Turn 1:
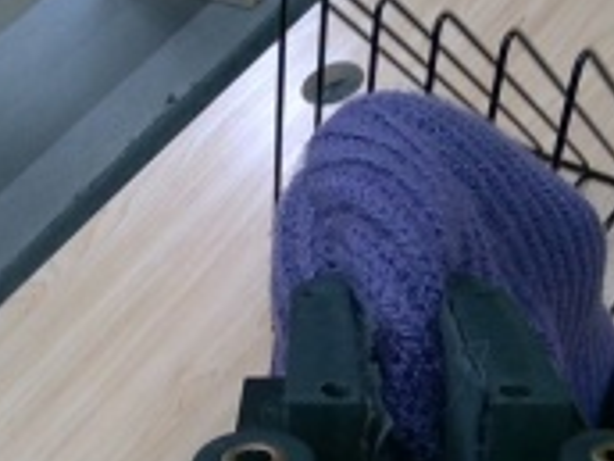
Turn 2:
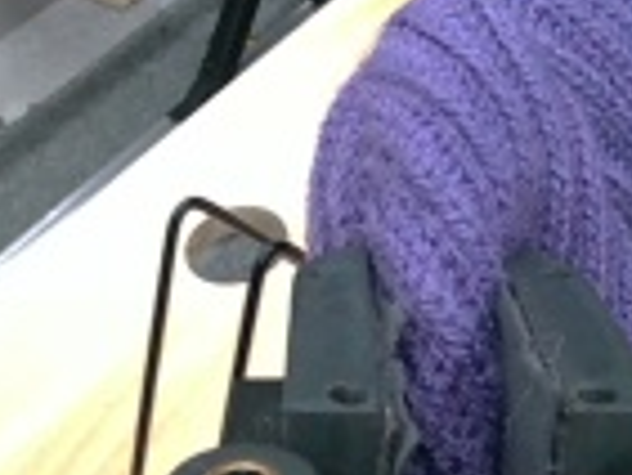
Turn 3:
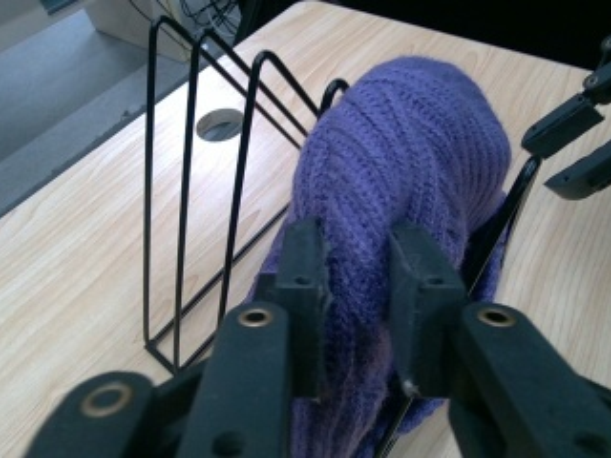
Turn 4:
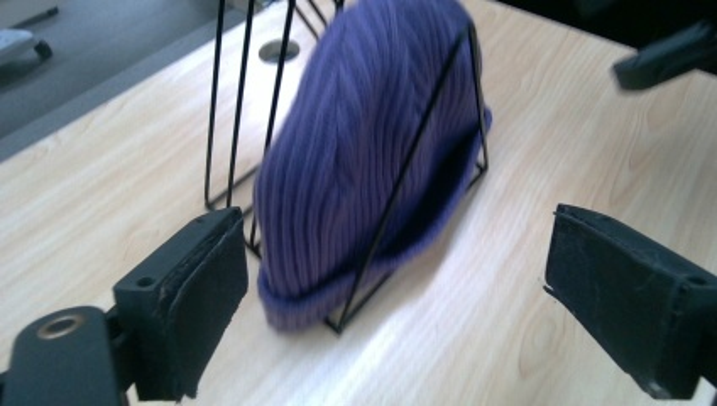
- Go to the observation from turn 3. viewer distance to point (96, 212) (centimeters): 34.9
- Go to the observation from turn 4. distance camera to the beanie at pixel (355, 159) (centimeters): 17.2
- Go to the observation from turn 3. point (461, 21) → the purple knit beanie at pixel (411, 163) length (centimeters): 134.5
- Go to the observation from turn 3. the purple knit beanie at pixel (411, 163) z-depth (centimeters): 10.5
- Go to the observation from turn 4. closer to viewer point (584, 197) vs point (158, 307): point (158, 307)
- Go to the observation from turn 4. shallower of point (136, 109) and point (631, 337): point (631, 337)
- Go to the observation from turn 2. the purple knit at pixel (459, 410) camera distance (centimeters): 9.4
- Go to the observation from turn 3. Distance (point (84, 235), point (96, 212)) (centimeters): 2.4
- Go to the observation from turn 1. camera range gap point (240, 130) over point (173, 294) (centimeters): 9.0
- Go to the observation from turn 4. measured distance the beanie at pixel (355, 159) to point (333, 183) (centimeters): 1.6
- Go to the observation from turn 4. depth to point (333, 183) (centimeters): 16.7
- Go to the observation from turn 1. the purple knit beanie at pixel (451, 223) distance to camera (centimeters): 11.3
